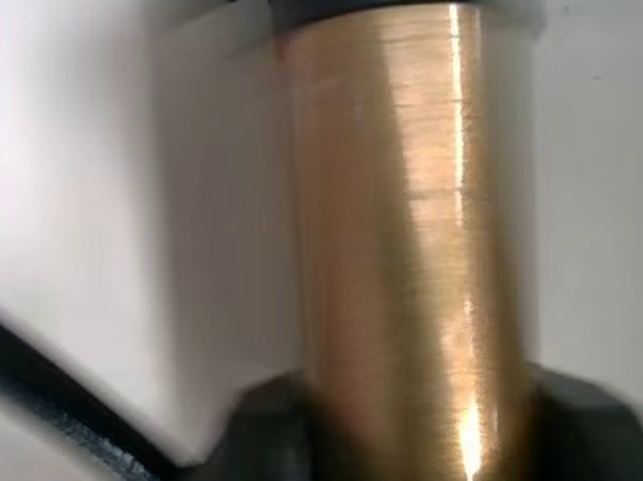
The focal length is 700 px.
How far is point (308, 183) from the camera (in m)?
0.08
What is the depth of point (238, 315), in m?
0.10
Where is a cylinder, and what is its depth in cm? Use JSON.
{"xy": [414, 371], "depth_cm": 7.3}
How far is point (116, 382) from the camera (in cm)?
9.9
